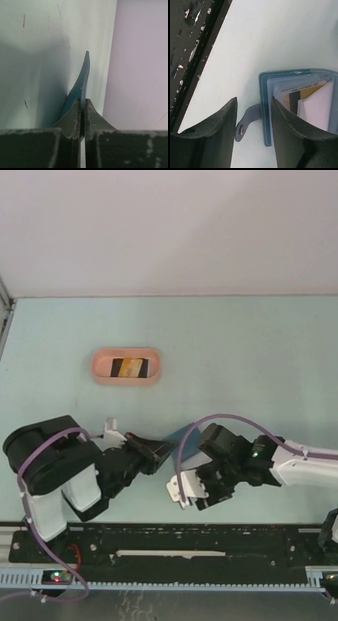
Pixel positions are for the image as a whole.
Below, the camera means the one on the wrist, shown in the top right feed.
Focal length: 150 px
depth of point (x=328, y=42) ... 7.2 in
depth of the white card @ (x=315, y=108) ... 6.7 in
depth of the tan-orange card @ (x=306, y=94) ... 6.4 in
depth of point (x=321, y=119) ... 7.1 in
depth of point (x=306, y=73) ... 7.1 in
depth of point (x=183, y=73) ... 6.4 in
